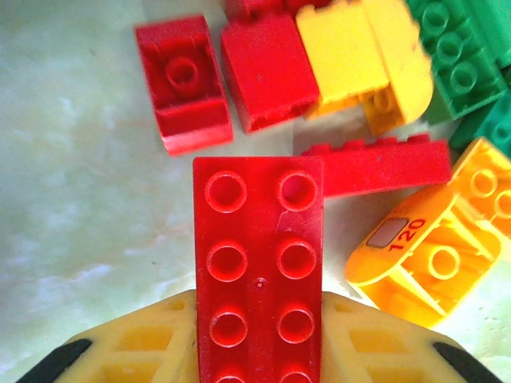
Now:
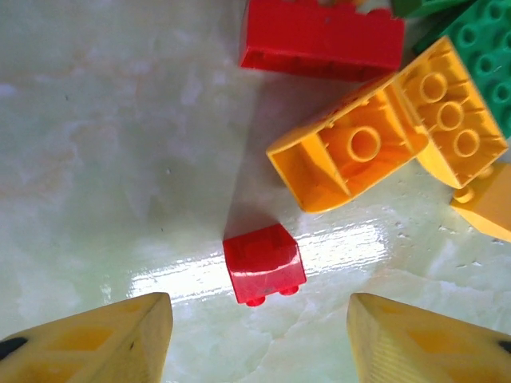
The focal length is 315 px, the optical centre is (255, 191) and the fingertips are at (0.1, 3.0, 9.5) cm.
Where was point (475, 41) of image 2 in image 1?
[510, 136]
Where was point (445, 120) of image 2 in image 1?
[505, 209]
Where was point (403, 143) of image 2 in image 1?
[480, 253]
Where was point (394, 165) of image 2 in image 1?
[477, 275]
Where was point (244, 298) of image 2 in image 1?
out of view
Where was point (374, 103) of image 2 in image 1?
[442, 222]
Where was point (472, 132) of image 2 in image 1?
out of view
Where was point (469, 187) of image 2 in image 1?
out of view
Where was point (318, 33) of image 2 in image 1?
[373, 170]
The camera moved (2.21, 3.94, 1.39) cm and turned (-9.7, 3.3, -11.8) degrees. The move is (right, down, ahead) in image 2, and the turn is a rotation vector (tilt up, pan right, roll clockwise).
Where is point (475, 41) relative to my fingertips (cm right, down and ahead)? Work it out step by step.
Match in image 1: (510, 136)
Lens distortion: small
Corrected for the turn = (510, 136) rotated by (9.7, -3.3, 11.8) degrees = (499, 135)
Disparity in y = 135 - 41 = 94 px
Pixels from centre = 135 - 191 = -56 px
Depth = (focal length * move down - pixels from centre * move ahead) / disparity = (315 * 3.94 - (-56) * 1.39) / 94 = (1241.1 - (-77.84)) / 94 = 1318.94 / 94 = 14.0 cm
Right of the camera = (x - centre x) * depth / focal length = (475 - 255) * 14.0 / 315 = 9.8 cm
Down from the camera = (y - centre y) * depth / focal length = (41 - 191) * 14.0 / 315 = -6.7 cm
From the fingertips = (right, down, depth) - fingertips = (9.8, -6.7, 14.0) - (0.1, 3.0, 9.5) = (9.7, -9.7, 4.5) cm
Would the fingertips close on that exact spot? no
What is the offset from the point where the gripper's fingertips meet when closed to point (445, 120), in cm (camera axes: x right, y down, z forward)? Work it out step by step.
Match in image 1: (505, 209)
Lens distortion: small
Corrected for the turn = (505, 209) rotated by (9.7, -3.3, 11.8) degrees = (472, 203)
Disparity in y = 203 - 120 = 83 px
Pixels from centre = 203 - 191 = 12 px
Depth = (focal length * move down - pixels from centre * move ahead) / disparity = (315 * 3.94 - 12 * 1.39) / 83 = (1241.1 - 16.68) / 83 = 1224.42 / 83 = 14.8 cm
Right of the camera = (x - centre x) * depth / focal length = (445 - 255) * 14.8 / 315 = 8.9 cm
Down from the camera = (y - centre y) * depth / focal length = (120 - 191) * 14.8 / 315 = -3.3 cm
From the fingertips = (right, down, depth) - fingertips = (8.9, -3.3, 14.8) - (0.1, 3.0, 9.5) = (8.8, -6.3, 5.3) cm
Would the fingertips close on that exact spot? no
